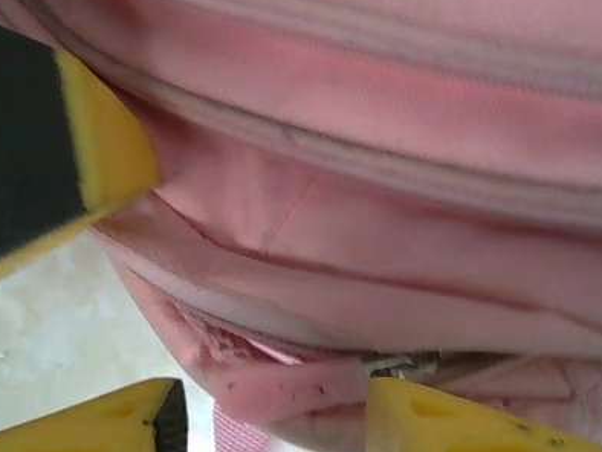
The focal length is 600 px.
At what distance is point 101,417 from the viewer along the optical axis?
77 mm

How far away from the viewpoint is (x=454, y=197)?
0.403ft

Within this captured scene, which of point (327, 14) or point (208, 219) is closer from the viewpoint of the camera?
point (327, 14)

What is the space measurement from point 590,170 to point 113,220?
0.345ft

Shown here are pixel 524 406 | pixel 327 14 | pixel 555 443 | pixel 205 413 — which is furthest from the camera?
pixel 205 413

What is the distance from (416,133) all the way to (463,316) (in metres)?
0.040

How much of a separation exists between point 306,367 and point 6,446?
7.4cm

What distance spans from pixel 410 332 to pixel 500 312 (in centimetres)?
1.9

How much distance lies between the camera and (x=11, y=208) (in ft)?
0.336

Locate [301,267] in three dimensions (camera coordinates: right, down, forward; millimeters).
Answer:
(0, 9, 138)

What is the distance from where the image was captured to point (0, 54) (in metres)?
0.109

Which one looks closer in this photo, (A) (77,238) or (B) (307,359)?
(B) (307,359)

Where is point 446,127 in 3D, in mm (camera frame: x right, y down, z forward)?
(28, -19, 116)

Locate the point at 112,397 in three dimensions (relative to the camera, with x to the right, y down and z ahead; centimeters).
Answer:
(-2.6, 2.4, 8.4)

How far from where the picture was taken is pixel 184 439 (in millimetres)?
98

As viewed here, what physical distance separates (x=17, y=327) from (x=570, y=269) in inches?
7.38

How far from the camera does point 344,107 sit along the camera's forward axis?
0.121m

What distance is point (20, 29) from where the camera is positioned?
0.582 ft

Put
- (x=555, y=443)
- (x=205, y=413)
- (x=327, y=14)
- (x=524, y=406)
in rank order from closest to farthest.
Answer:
(x=555, y=443) → (x=327, y=14) → (x=524, y=406) → (x=205, y=413)

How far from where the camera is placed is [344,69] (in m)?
0.119

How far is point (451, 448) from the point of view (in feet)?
0.238

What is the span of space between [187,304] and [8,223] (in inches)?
2.11
